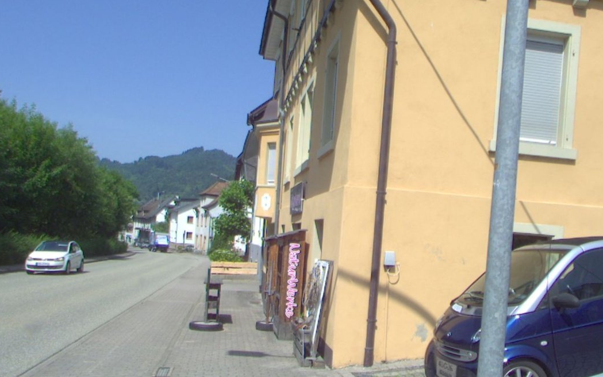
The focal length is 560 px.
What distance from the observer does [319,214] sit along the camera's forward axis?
9293mm

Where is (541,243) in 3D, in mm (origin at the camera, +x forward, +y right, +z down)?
(5715, 2465, 540)

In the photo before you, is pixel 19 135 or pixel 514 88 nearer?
pixel 514 88

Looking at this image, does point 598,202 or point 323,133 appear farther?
point 323,133

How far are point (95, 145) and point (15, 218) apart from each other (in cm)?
1187

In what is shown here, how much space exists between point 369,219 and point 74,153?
3859 centimetres

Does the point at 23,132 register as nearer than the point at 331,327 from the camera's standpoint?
No

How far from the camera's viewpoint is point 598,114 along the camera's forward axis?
26.3ft

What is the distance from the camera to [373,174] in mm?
7527

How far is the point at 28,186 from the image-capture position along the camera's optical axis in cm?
3721

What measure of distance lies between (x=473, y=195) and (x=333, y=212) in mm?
1946

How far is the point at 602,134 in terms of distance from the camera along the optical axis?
802 cm

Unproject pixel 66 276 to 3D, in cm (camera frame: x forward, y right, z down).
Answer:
(2241, -930, 338)

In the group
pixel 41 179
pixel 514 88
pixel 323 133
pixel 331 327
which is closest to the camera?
pixel 514 88

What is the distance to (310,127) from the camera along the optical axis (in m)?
12.3

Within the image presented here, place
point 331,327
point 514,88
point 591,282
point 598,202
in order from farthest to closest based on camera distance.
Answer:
point 598,202
point 331,327
point 591,282
point 514,88

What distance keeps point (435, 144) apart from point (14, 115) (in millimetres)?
36423

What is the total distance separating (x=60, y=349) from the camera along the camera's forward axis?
847 centimetres

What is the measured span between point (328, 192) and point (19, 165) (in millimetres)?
34996

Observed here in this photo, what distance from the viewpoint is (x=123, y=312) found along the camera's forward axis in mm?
13427

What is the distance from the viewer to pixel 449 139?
770 centimetres

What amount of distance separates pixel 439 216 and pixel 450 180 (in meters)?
0.49

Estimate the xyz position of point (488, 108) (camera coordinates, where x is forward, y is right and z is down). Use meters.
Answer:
(7.82, 2.58, -1.05)
